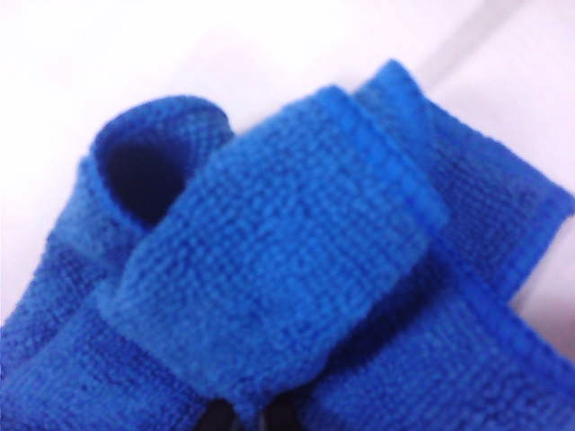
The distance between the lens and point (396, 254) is 7.2 cm.
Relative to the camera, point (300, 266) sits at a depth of 7.1 cm.
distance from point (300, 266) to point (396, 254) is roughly 1.7 cm
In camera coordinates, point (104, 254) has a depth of 8.9 cm.
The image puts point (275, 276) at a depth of 7.2 cm.
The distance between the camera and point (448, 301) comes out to 9.0 cm.
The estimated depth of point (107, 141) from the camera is 8.4 cm.
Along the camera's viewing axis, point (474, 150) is 10.5 cm out.
